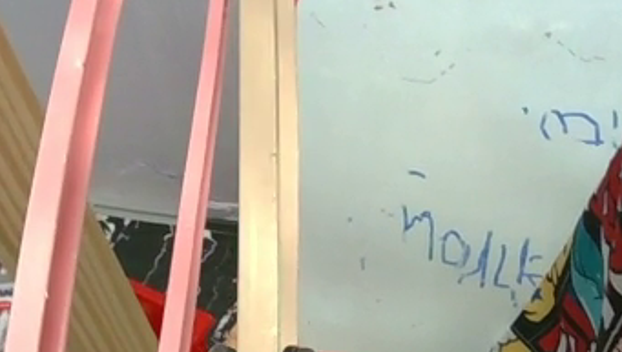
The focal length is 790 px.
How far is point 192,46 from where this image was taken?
2.174 ft

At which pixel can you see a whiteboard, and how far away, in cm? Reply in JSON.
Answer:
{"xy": [442, 154], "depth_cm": 58.4}

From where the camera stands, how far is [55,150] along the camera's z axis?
18.3 centimetres

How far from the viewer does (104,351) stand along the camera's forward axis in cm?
41.0

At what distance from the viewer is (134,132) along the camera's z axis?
0.74 metres

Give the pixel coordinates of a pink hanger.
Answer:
[77, 154]

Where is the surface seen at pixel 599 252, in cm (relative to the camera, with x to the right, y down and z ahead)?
(17.0, 4.6, 46.4)

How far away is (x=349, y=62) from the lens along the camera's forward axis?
0.59 metres

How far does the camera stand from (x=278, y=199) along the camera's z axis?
0.439 ft

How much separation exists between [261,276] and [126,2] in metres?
0.55

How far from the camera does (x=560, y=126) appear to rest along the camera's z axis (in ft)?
1.83

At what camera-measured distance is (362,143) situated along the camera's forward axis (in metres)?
0.60

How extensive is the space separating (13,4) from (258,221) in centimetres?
60.6

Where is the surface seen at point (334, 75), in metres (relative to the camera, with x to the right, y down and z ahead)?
(0.017, -0.072, 0.598)

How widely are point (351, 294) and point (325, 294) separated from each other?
0.069 feet
